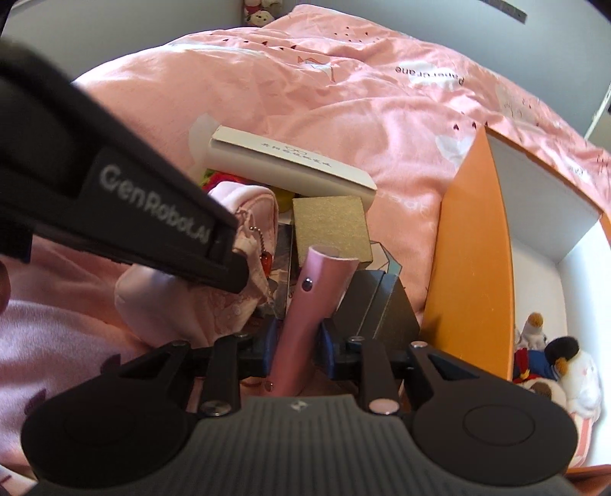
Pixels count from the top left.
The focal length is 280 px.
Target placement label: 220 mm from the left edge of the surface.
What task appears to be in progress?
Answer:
The gripper appears to be grasping or placing a slender pink object.
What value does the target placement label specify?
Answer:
220 mm
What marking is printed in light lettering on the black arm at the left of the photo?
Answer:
The text "GenRobot.AI".
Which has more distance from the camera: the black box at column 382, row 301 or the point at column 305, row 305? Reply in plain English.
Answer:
Of the point at column 305, row 305 and the black box at column 382, row 301, the camera is farther from the black box.
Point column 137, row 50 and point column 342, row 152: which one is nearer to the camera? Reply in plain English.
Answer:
In the depth comparison of point column 137, row 50 and point column 342, row 152, the closer one is point column 342, row 152.
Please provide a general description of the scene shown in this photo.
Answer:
A black gripper is positioned over a surface covered with pink fabric, with a slender pink object between its jaws. Several small boxes and a pink pouch are gathered behind the object. To the right stands an open orange container with a white interior, holding what appear to be small plush toys.
